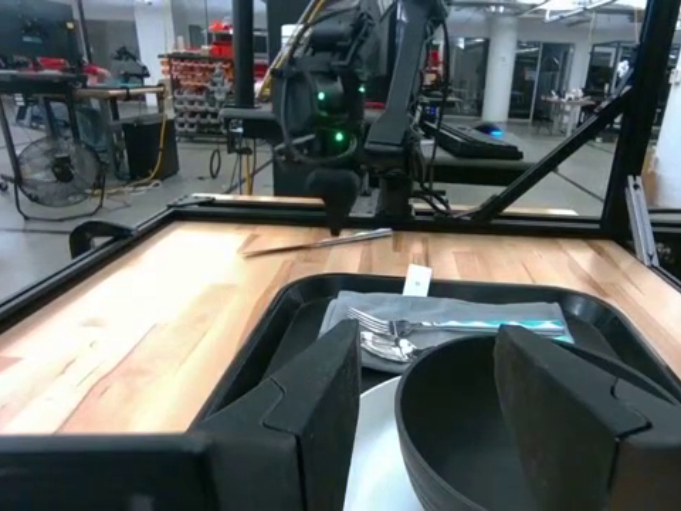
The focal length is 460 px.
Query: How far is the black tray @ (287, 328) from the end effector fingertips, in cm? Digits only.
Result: 38.8
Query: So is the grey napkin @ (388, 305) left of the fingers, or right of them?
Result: left
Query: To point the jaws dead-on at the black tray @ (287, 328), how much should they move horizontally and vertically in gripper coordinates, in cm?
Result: left: 11.5 / down: 17.4
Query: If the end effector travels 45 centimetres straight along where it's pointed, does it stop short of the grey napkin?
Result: No
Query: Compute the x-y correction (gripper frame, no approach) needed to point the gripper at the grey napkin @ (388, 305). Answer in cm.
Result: left: 1.1 / down: 15.6
